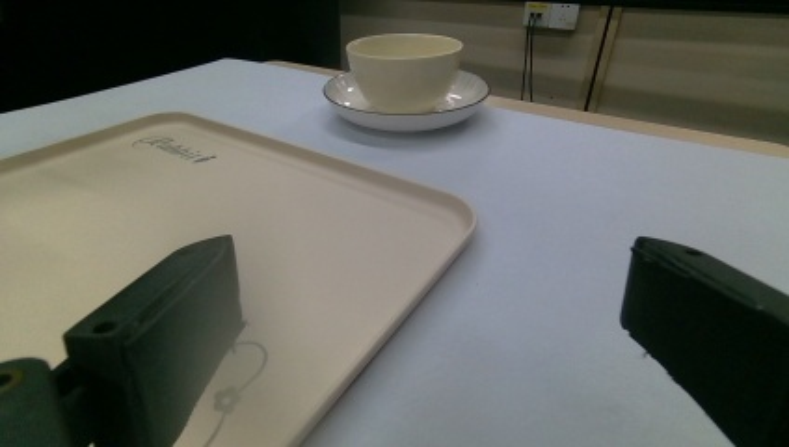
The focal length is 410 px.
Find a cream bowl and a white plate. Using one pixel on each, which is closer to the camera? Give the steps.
Cream bowl: at (404, 64), depth ≈ 37.1 cm
White plate: at (469, 90), depth ≈ 45.7 cm
Depths: 37.1 < 45.7
Answer: cream bowl
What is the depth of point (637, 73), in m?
1.317
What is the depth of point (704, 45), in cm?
119.1
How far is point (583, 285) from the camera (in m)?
0.228
